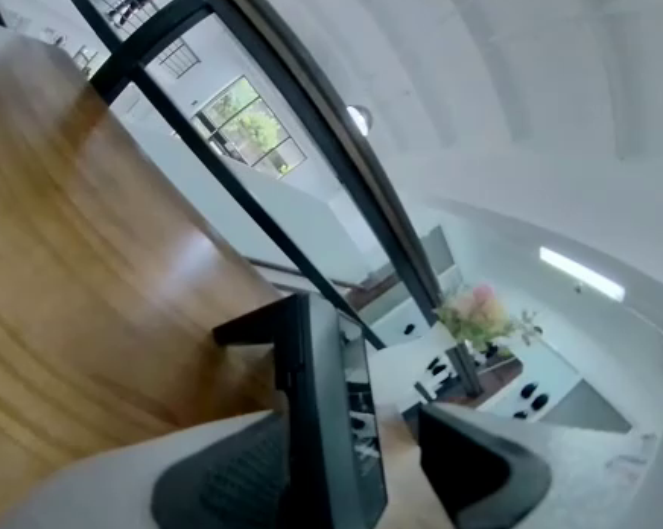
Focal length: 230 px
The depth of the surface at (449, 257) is 395.1 centimetres.
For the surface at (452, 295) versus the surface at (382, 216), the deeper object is the surface at (382, 216).
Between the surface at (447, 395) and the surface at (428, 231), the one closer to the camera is the surface at (447, 395).
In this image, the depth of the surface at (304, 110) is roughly 36.6 centimetres.
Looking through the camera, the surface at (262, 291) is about 35.5 centimetres away.
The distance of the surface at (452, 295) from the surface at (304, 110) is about 41.4 centimetres.
